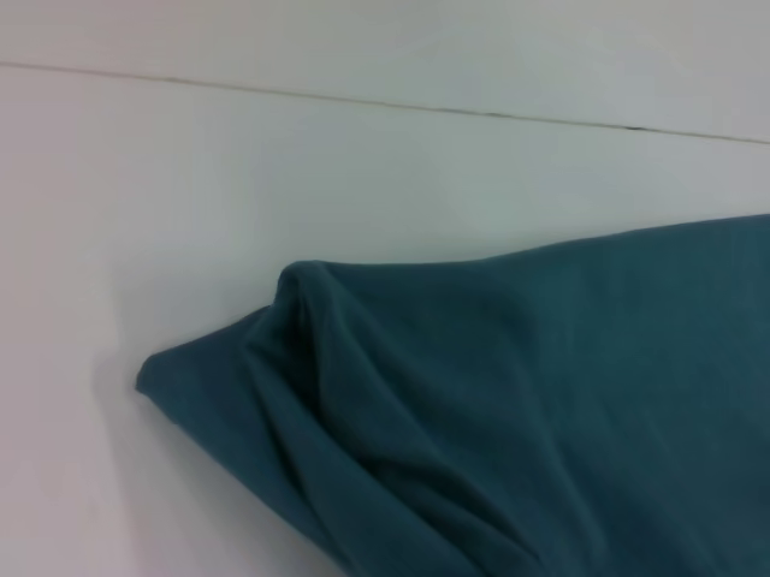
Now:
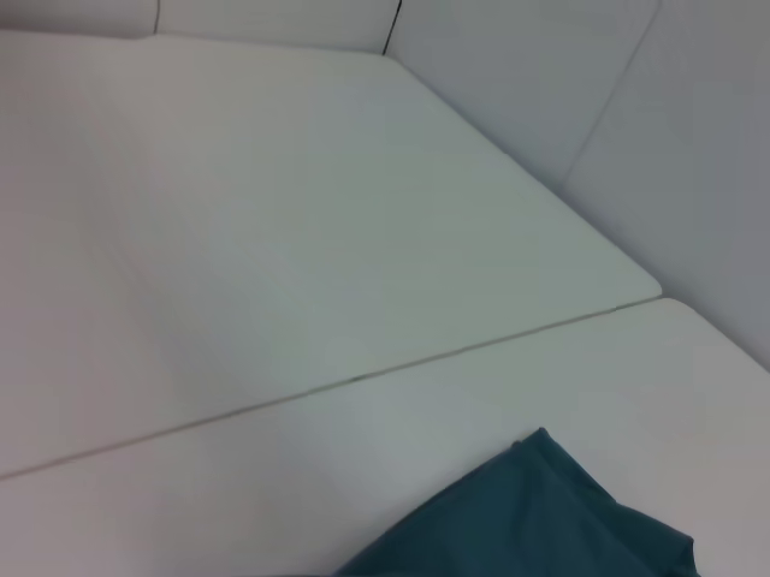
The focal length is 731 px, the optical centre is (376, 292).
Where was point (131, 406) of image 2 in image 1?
[386, 73]
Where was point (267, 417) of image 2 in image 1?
[531, 134]
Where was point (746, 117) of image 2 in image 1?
out of view
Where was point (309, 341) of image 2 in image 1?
[578, 75]
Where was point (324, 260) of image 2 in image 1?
[597, 0]
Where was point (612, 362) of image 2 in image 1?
out of view
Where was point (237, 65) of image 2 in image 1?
out of view
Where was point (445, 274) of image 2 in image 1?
[729, 60]
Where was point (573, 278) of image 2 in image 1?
out of view
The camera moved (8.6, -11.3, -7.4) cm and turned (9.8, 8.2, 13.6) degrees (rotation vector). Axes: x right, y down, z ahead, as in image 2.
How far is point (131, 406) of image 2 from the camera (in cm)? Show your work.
Same point in image 1: (386, 73)
Lens distortion: small
Corrected for the turn = (386, 73) rotated by (-9.8, -8.2, -13.6) degrees = (247, 217)
Shift in y = 217 - 406 = -189 px
Pixels from centre = 217 - 292 = -75 px
Depth = (focal length × move down - pixels from centre × move ahead) / shift = (731 × (-11.3) - (-75) × (-7.4)) / (-189) = (-8260.3 - 555) / (-189) = -8815.3 / (-189) = 46.6 cm
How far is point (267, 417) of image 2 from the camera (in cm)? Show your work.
Same point in image 1: (531, 134)
Lens distortion: small
Corrected for the turn = (531, 134) rotated by (-9.8, -8.2, -13.6) degrees = (397, 244)
Shift in y = 244 - 417 = -173 px
Pixels from centre = 244 - 292 = -48 px
Depth = (focal length × move down - pixels from centre × move ahead) / shift = (731 × (-11.3) - (-48) × (-7.4)) / (-173) = (-8260.3 - 355.2) / (-173) = -8615.5 / (-173) = 49.8 cm
